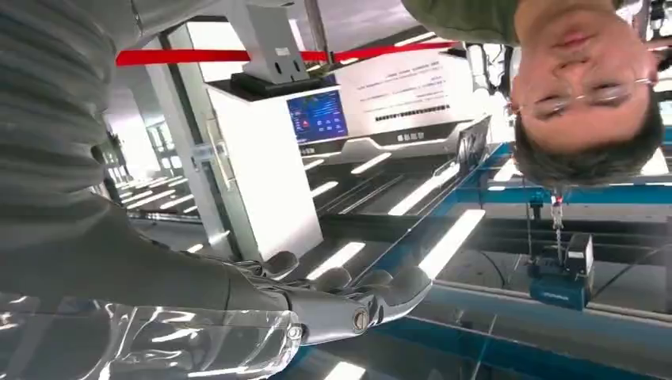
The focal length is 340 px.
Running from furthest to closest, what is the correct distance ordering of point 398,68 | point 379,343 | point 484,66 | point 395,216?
point 398,68, point 395,216, point 379,343, point 484,66

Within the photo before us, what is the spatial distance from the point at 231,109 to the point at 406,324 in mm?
2535

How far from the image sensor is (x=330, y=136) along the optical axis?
8368 millimetres

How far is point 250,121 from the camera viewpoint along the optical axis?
140.98 inches

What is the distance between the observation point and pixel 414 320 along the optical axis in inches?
87.71

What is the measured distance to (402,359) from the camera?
7.408ft

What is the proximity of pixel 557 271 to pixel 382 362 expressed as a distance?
121.2cm

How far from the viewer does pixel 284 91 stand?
135.9cm

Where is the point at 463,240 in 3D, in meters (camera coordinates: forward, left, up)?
(3.258, -1.205, -0.452)

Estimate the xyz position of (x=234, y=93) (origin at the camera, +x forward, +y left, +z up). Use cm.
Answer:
(131.2, 39.2, 38.3)

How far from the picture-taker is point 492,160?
5698 mm

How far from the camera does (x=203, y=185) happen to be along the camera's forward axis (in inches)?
158.87

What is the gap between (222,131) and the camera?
3.31 meters

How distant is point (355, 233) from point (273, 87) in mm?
3467

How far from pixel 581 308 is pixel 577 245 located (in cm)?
33.8

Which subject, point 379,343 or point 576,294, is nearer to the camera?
point 576,294

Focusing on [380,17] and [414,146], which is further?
[414,146]

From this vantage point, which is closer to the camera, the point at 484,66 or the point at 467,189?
the point at 484,66

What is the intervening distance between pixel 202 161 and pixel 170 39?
1231 mm

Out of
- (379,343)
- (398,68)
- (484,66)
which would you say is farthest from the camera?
(398,68)

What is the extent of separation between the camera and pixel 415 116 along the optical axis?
7.64 metres

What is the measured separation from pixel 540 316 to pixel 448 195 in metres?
2.30

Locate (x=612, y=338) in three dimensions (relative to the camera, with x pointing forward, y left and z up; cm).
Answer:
(200.2, -162.5, -86.0)
